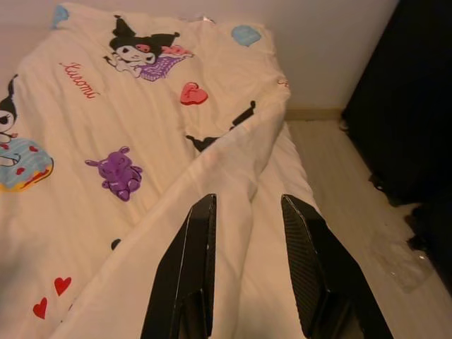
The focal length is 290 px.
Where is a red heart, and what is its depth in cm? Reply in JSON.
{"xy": [192, 94], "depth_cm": 68.2}
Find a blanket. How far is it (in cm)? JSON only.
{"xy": [135, 114], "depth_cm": 62.4}
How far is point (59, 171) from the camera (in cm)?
49.8
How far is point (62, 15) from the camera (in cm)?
82.2
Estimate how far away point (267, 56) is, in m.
0.80
